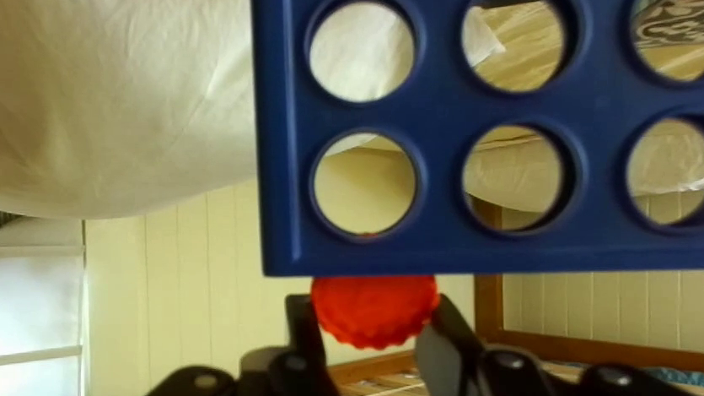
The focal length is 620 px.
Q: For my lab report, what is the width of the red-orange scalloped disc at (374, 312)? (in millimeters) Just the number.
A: 18
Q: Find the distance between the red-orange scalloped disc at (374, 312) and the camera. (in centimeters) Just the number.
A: 15
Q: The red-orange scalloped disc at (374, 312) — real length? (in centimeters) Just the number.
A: 3
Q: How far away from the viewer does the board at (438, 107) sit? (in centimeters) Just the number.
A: 14
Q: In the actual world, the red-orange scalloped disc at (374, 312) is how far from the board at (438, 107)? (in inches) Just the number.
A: 2
